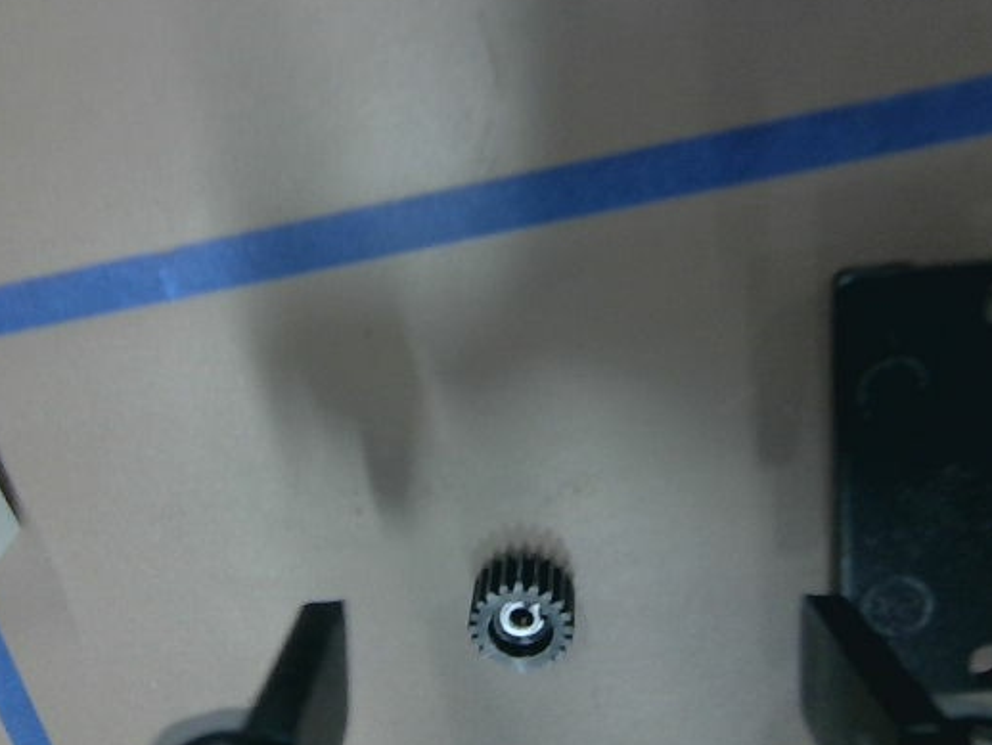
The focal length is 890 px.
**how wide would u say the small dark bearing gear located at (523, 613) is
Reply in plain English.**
Close to 2.1 centimeters.

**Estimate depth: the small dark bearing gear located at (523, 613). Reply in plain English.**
18.3 centimeters or so.

